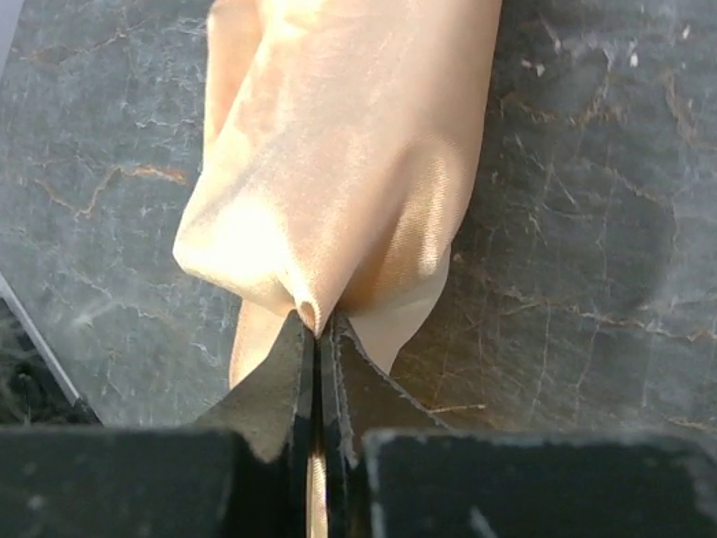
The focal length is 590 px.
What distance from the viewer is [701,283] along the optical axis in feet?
0.60

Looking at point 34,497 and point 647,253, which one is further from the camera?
point 647,253

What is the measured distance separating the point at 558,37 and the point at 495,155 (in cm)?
4.6

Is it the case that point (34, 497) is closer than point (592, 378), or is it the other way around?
point (34, 497)

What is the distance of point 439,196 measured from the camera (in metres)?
0.16

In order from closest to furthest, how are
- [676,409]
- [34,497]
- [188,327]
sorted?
[34,497] < [676,409] < [188,327]

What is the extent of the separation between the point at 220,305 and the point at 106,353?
0.368ft

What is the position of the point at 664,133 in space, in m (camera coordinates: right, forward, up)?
(0.097, 0.192, 0.043)

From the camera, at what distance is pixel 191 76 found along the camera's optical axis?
0.34m

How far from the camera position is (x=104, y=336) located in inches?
14.71

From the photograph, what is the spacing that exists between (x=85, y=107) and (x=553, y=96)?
0.33m

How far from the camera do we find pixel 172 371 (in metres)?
0.33

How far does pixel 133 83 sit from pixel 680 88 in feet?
1.02

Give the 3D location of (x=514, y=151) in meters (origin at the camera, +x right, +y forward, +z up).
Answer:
(0.057, 0.220, 0.043)

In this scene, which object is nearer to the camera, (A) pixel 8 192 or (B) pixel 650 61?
(B) pixel 650 61

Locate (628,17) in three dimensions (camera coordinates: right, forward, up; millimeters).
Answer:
(90, 200, 84)

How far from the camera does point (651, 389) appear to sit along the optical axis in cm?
19.1

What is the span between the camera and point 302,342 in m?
0.12

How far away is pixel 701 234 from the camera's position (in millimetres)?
185

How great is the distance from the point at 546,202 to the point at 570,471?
190 mm

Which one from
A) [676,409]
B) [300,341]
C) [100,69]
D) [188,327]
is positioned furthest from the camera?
[100,69]

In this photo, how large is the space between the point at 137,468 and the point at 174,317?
0.32 m

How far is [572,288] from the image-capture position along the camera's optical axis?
206 millimetres
